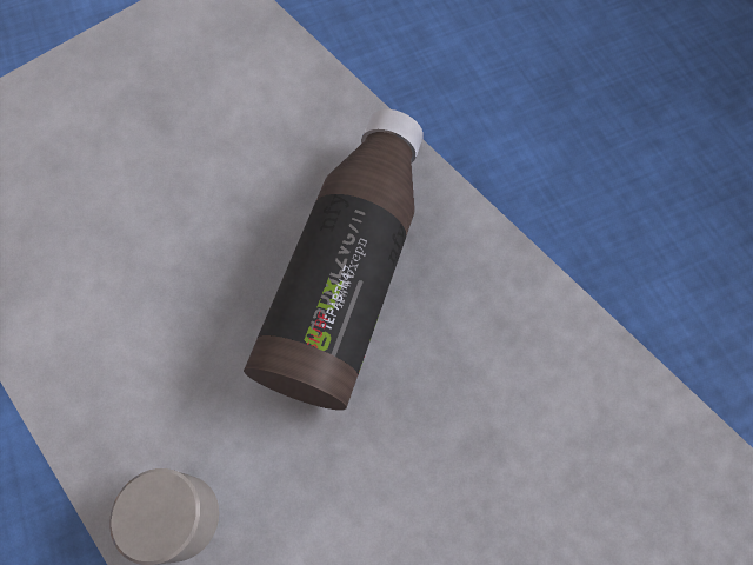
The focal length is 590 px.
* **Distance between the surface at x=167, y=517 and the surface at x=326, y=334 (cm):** 9.4
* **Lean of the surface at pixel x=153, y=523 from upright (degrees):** 90
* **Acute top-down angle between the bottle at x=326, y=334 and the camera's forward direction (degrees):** 20
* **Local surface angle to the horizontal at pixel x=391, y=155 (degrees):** 29
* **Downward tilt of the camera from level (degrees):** 67
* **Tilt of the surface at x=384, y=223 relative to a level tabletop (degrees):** 39
